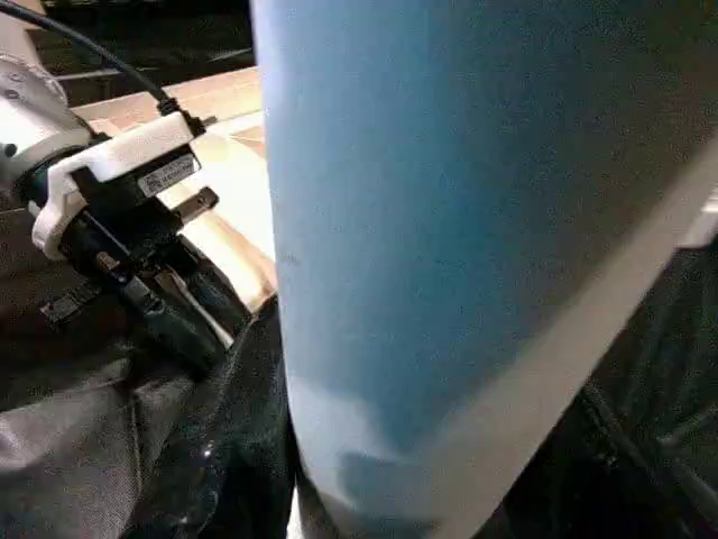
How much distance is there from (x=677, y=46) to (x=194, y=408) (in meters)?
0.073

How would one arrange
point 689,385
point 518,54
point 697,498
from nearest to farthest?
point 518,54 < point 697,498 < point 689,385

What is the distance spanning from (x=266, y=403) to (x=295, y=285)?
24 millimetres

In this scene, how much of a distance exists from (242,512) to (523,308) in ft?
0.159

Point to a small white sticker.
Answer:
(166, 173)

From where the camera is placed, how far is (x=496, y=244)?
44 mm

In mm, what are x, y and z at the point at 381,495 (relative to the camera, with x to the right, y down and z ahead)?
(4, 36, 72)

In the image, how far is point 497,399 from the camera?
0.058 m

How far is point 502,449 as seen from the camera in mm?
66

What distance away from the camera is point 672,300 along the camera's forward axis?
0.301 m

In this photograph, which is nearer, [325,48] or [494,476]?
[325,48]

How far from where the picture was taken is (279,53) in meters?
0.042

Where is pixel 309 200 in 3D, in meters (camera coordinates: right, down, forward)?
(-0.006, -0.008, 0.049)

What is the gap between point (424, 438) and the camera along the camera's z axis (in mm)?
63

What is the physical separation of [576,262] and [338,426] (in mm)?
40

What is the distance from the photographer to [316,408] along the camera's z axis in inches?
2.61

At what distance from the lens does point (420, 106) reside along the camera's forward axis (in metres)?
0.039

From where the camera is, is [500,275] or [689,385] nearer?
[500,275]
